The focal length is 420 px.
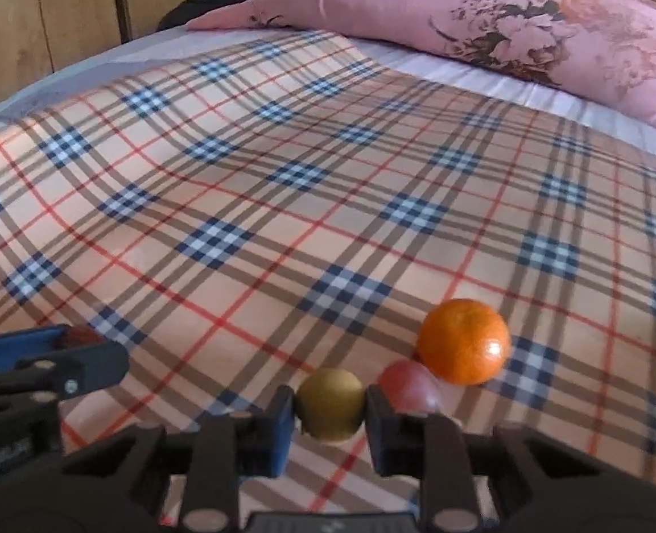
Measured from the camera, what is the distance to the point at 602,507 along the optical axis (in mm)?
49

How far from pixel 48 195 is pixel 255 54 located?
312mm

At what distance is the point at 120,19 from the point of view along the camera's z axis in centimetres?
148.2

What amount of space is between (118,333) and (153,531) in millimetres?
194

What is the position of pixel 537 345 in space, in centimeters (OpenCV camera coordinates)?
(11.1, 4.1, 20.4)

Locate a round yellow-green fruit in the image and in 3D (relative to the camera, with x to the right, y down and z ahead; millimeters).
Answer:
(330, 404), at (1, 41, 122)

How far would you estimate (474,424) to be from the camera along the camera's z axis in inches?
6.85

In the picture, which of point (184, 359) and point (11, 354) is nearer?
point (11, 354)

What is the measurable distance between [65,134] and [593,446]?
0.45 meters

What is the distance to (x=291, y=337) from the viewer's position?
21.7 centimetres

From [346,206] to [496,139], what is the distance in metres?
0.20

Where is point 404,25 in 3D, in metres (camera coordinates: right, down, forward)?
(0.133, -0.429, 0.661)

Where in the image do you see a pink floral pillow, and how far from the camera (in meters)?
[532,24], 0.559 meters

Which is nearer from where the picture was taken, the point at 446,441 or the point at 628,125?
the point at 446,441

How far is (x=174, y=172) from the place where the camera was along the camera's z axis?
346 millimetres

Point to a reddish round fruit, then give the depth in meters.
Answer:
[411,385], 0.168 meters

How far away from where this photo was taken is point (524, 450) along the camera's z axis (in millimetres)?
72

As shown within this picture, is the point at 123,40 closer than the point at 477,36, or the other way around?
the point at 477,36

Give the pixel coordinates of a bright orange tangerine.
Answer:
(464, 347)

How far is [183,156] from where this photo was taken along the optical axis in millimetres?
365

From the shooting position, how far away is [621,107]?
540 mm
